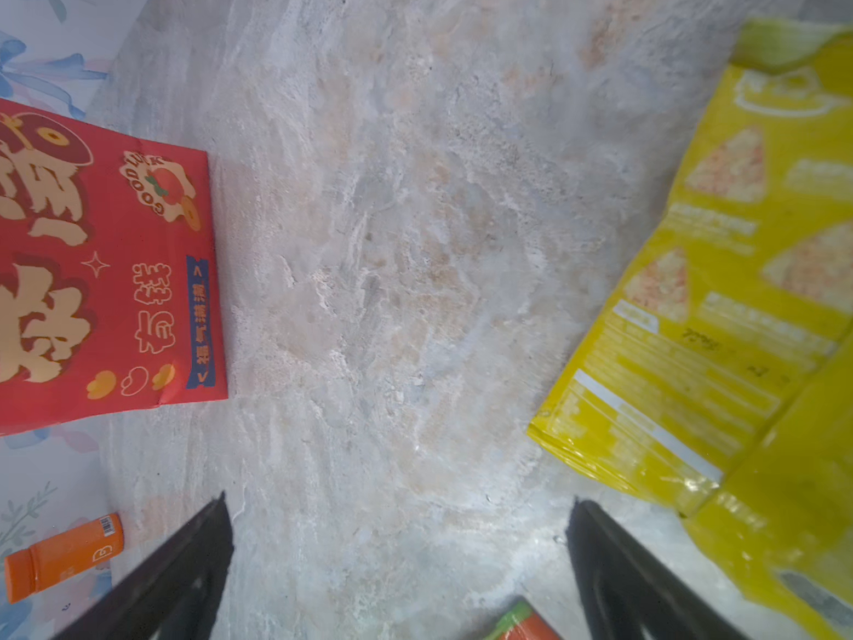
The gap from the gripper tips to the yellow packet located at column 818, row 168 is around 14.1 cm.
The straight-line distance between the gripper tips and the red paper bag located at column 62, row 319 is 23.6 cm.
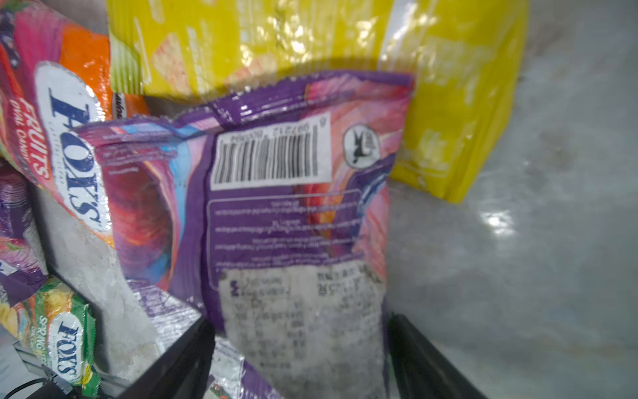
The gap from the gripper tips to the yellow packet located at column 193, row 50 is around 10.6 cm.
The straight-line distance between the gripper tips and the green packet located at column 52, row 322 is 31.8 cm.
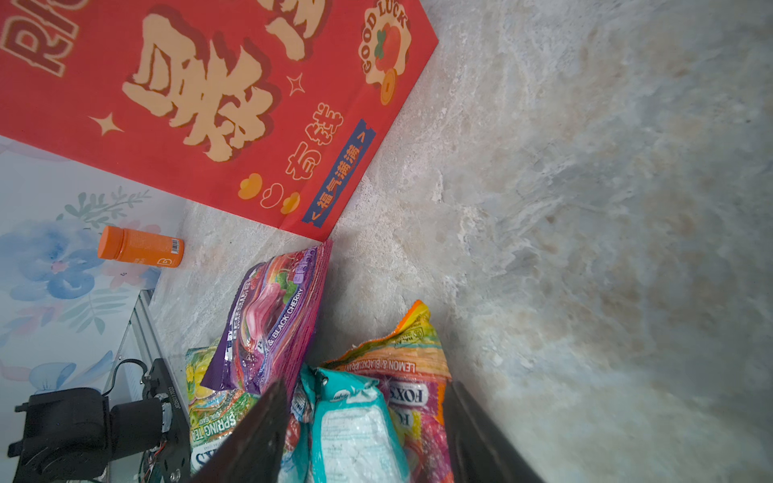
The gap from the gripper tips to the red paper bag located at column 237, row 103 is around 17.2 cm.
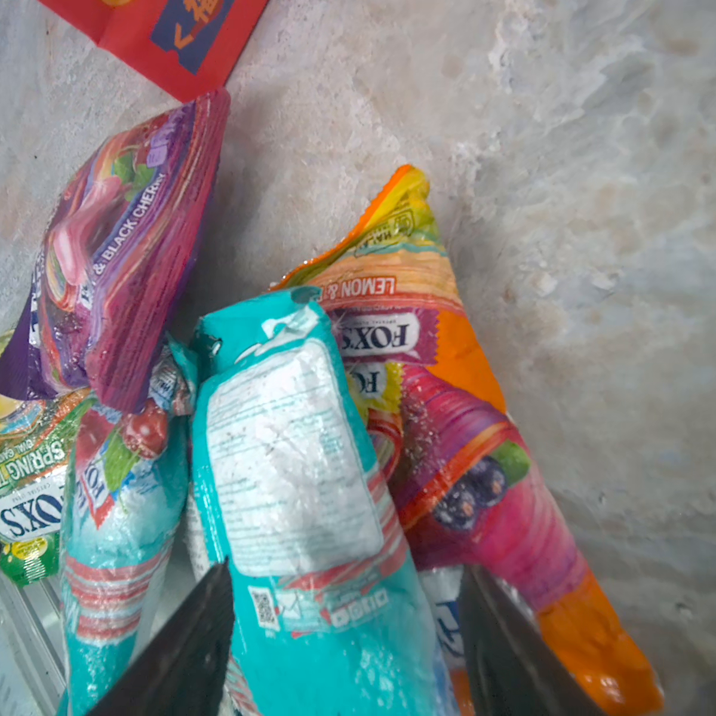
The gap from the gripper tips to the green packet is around 23.9 cm.
